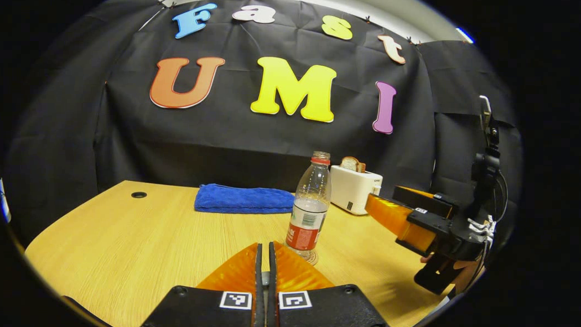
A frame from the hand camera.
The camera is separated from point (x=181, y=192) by 0.504 m.
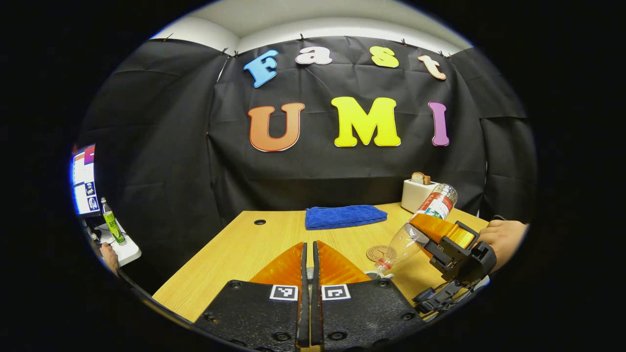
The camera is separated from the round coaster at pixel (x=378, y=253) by 0.361 m.
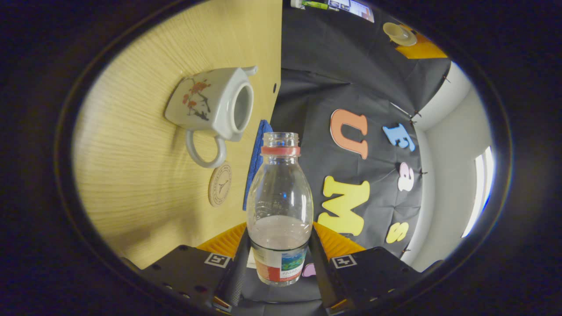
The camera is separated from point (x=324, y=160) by 0.745 m.
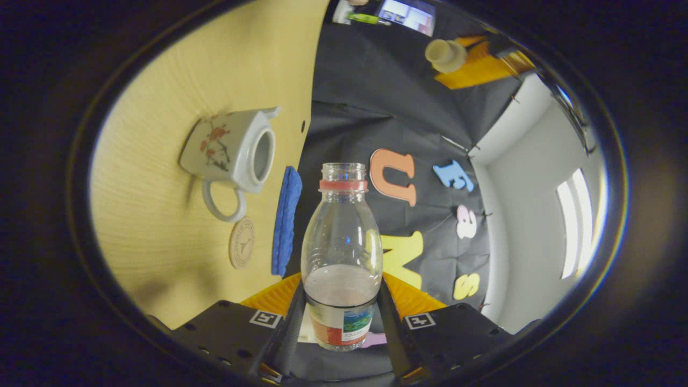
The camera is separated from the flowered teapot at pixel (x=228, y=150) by 0.084 m.
